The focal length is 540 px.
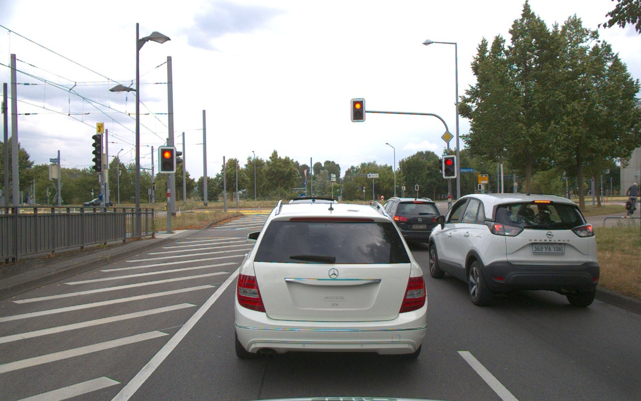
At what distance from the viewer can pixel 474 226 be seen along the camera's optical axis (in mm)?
8240

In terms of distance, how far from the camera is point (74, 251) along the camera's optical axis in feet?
39.8

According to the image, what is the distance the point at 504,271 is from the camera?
731 centimetres

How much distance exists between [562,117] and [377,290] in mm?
29517

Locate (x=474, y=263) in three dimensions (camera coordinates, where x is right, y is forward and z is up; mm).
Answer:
(2263, 8204, -965)

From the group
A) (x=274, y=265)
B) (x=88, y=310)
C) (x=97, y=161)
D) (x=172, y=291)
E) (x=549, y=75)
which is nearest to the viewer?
(x=274, y=265)

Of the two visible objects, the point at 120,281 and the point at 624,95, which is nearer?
the point at 120,281

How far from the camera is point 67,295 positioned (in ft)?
26.9

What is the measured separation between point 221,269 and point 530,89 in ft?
83.0

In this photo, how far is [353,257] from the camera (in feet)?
14.2

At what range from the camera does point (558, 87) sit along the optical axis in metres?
31.3

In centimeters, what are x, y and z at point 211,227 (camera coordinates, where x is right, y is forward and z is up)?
(-507, 2402, -129)

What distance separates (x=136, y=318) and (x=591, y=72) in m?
38.5

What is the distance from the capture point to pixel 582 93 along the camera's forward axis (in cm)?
3174

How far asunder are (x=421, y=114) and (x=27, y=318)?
19.9 m

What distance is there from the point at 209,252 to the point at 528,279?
29.9 ft

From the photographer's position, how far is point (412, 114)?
79.9 ft

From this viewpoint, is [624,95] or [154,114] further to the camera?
[624,95]

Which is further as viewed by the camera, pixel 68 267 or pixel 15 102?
pixel 15 102

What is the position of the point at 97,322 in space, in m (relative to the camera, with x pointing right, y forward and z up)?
(-2.75, 6.50, -1.44)

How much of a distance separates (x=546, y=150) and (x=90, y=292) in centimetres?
2731

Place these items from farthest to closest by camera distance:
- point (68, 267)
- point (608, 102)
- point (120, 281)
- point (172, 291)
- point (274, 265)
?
1. point (608, 102)
2. point (68, 267)
3. point (120, 281)
4. point (172, 291)
5. point (274, 265)

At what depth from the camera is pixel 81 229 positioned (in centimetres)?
1223
